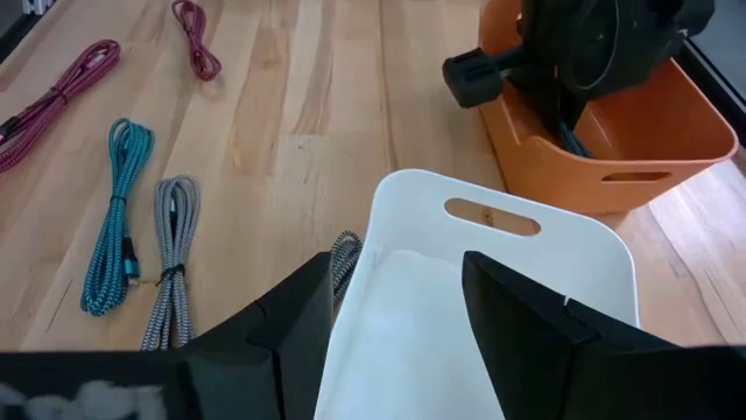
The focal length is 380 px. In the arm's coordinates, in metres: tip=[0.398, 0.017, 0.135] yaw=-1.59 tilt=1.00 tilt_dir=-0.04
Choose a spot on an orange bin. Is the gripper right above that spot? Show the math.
Orange bin: at (654, 132)
Going straight down, the gripper lands at: (385, 383)
Offset right in the image ≈ 0.227 m
Offset up in the image ≈ 0.188 m
Image right, in the arm's axes = (cos(yaw), sin(yaw)) = (cos(-1.59), sin(-1.59)) = (-0.019, -1.000)
Image up, in the arm's axes = (-sin(yaw), cos(yaw)) = (1.000, -0.019)
Move = offset right · image right + offset up · image up = 0.227 · (-0.019, -1.000) + 0.188 · (1.000, -0.019) = (0.184, -0.231) m
Target = tip + move = (0.398, 0.017) + (0.184, -0.231) = (0.582, -0.214) m
Length of the move = √(0.184² + (-0.231)²) = 0.295 m
Lined up (within 0.02 m)? 0.295 ≥ 0.02, so no
